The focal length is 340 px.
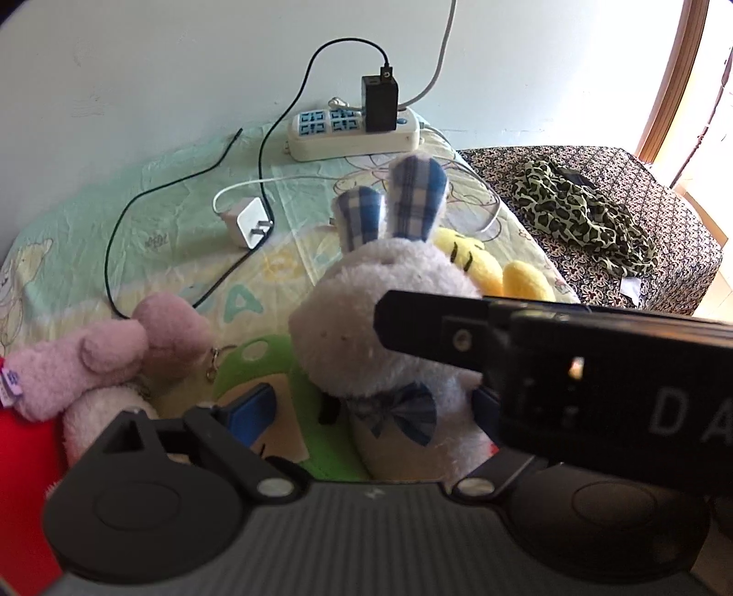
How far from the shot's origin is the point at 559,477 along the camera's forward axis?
0.190 feet

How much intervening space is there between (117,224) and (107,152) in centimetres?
16.6

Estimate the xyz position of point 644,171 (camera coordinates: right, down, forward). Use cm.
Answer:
(75.9, -38.0, 69.6)

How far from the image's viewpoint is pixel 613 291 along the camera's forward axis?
0.438m

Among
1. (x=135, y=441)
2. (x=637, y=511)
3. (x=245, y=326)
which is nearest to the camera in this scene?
(x=637, y=511)

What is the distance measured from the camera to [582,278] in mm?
449

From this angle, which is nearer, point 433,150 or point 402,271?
point 402,271

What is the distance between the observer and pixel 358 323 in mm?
115

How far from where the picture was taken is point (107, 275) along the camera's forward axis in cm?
28.2

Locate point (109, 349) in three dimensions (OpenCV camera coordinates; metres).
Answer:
(-0.149, 0.025, 0.145)

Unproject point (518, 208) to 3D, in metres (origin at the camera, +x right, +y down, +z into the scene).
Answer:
(0.241, -0.164, 0.535)

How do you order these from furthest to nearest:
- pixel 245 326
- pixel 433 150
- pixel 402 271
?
1. pixel 433 150
2. pixel 245 326
3. pixel 402 271

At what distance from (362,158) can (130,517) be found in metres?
0.406

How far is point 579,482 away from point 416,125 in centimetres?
41.6

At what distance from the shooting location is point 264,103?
1.413ft

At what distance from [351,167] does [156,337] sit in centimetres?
28.6

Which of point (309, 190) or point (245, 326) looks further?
point (309, 190)

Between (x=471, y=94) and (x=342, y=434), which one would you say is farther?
(x=471, y=94)

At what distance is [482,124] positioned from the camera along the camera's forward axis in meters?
0.600

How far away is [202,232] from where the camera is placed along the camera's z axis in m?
0.314

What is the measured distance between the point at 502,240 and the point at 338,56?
0.371 metres

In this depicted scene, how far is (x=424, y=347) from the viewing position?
3.61 inches

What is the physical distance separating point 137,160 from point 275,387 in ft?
1.616
